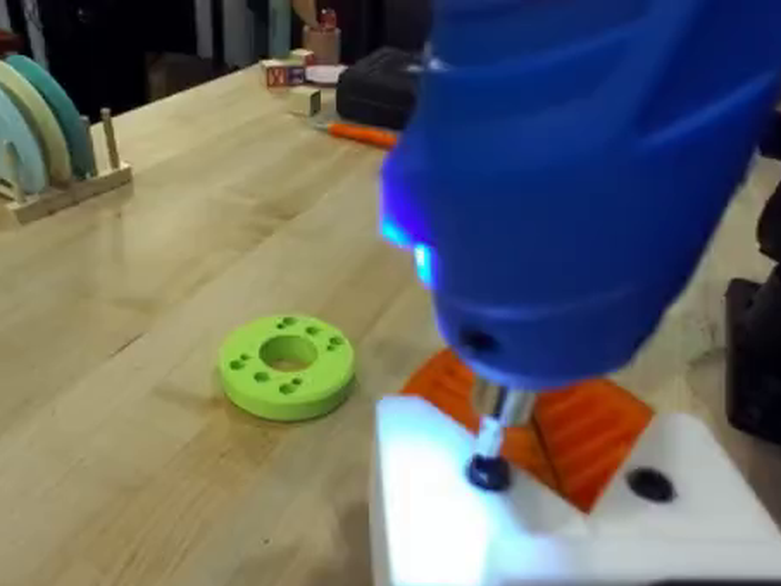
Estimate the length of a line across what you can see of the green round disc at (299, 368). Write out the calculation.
Physical span ≈ 8.3 cm
Edge pixels: (219, 368), (352, 368)
Span in pixels = 352 - 219 = 133 px
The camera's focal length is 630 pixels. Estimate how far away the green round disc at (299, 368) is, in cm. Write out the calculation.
Depth = focal length × physical span / span in pixels = 630 × 8.3 / 133 = 39.3 cm
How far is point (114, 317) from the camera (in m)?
0.458
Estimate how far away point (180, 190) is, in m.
0.632
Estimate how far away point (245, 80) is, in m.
0.955
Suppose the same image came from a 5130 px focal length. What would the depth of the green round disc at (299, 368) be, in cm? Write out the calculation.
Depth = focal length × physical span / span in pixels = 5130 × 8.3 / 133 = 320.1 cm
